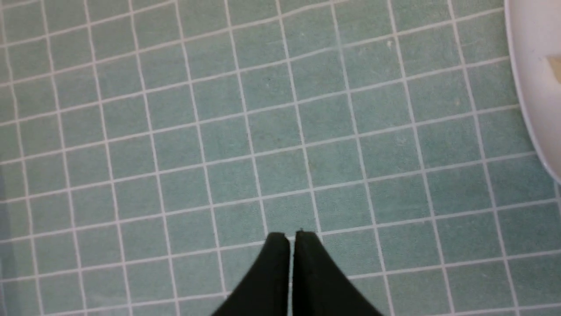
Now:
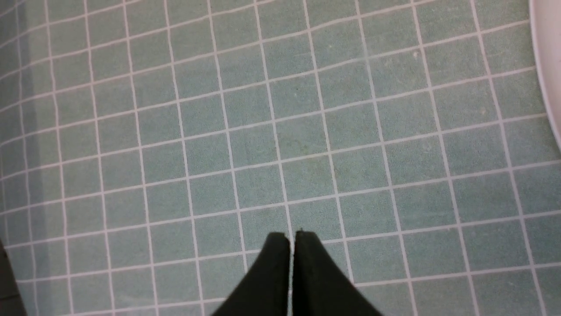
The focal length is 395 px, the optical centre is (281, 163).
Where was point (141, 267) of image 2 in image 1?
[113, 266]
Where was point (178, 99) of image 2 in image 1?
[144, 90]
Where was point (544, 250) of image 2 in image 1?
[516, 241]
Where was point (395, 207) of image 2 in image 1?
[370, 200]
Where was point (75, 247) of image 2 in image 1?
[42, 246]
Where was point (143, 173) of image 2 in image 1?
[110, 168]
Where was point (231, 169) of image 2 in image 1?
[203, 163]
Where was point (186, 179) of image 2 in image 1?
[156, 174]
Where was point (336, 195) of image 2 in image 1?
[311, 190]
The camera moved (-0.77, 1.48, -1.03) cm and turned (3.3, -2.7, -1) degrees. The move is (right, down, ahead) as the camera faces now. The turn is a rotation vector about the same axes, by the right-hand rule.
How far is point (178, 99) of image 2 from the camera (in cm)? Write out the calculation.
In image 1: (144, 90)
Lens distortion: small
Corrected for the turn = (144, 90) rotated by (-3.3, 2.7, 1) degrees = (167, 112)
Disparity in y = 112 - 99 = 13 px
Pixels from centre = 112 - 163 = -51 px
Depth = (focal length * move down - pixels from centre * move ahead) / disparity = (395 * 1.48 - (-51) * (-1.03)) / 13 = (584.6 - 52.53) / 13 = 532.07 / 13 = 40.9 cm
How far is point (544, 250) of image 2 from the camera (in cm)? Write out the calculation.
In image 1: (516, 241)
Lens distortion: small
Corrected for the turn = (516, 241) rotated by (-3.3, 2.7, 1) degrees = (544, 272)
Disparity in y = 272 - 250 = 22 px
Pixels from centre = 272 - 163 = 109 px
Depth = (focal length * move down - pixels from centre * move ahead) / disparity = (395 * 1.48 - 109 * (-1.03)) / 22 = (584.6 - (-112.27)) / 22 = 696.87 / 22 = 31.7 cm
